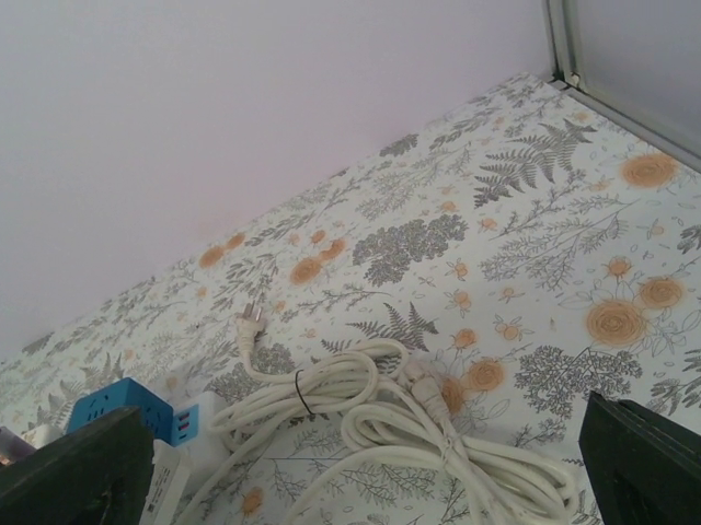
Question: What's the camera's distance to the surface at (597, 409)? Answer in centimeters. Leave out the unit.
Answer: 9.1

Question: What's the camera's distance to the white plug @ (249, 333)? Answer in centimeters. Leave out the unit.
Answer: 49.3

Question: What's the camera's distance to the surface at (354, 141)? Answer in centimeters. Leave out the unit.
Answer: 64.2

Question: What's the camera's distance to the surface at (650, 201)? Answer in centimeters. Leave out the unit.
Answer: 40.4

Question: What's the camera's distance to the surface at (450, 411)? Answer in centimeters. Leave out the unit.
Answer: 35.8

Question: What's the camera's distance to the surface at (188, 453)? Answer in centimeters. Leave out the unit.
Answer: 40.4

